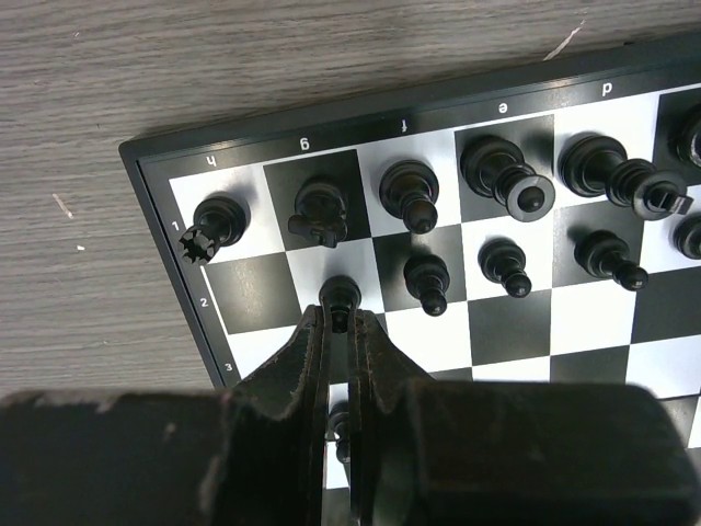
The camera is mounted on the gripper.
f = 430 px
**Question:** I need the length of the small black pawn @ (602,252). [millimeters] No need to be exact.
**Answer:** 25 mm

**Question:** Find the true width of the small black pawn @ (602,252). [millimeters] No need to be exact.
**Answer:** 14 mm

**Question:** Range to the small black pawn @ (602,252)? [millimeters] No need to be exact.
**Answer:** 145 mm

